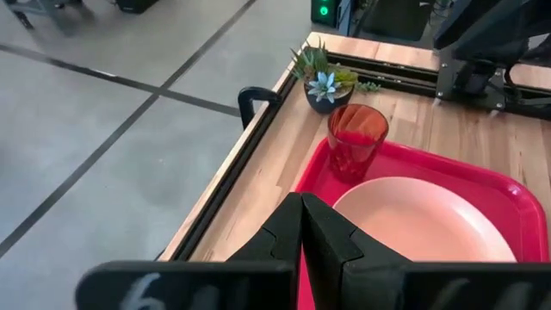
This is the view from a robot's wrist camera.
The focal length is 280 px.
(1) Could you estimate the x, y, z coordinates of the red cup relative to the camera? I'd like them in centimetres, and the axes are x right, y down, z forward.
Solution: (13.2, -5.3, 45.2)
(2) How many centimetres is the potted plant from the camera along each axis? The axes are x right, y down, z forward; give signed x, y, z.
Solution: (9.9, -14.3, 52.3)
